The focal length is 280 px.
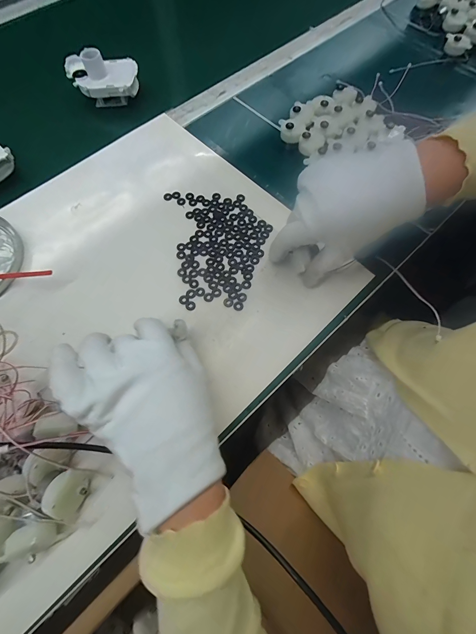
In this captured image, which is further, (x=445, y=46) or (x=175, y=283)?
(x=445, y=46)

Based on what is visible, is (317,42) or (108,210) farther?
(317,42)

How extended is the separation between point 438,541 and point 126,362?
0.760 feet

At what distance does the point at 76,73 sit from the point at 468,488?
62.6cm

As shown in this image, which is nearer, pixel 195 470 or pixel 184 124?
pixel 195 470

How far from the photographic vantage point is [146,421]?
0.181 meters

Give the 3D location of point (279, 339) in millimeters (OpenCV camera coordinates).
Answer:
(43, 23, 289)

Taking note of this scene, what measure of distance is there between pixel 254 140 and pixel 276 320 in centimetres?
27.1

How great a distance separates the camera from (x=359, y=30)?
0.478 metres

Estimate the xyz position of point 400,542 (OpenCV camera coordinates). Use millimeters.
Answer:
(111, 154, 191)

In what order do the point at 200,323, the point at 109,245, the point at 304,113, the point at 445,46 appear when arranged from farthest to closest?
1. the point at 445,46
2. the point at 304,113
3. the point at 109,245
4. the point at 200,323

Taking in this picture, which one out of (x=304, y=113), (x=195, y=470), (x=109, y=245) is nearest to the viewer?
(x=195, y=470)

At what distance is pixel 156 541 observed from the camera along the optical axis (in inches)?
6.66

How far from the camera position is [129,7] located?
0.637m

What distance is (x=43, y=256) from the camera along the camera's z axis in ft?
1.064

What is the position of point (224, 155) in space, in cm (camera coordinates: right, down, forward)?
(-1.9, -22.0, 38.3)

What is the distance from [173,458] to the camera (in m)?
0.174

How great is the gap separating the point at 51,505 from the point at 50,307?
0.188 m

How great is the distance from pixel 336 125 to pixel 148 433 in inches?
16.40

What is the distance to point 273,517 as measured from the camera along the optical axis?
389 mm

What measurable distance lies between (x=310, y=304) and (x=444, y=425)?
15.3cm

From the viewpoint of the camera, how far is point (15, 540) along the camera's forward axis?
20.7cm

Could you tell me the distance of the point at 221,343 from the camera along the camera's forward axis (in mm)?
287
